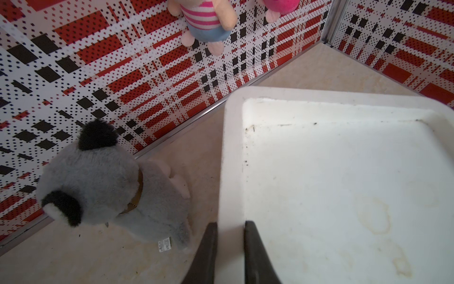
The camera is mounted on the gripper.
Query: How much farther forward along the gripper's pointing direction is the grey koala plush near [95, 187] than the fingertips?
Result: approx. 9.2 centimetres
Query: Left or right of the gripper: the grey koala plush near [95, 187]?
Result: left
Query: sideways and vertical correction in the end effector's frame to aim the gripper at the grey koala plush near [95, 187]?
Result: 16.9 centimetres to the left, then 5.3 centimetres down
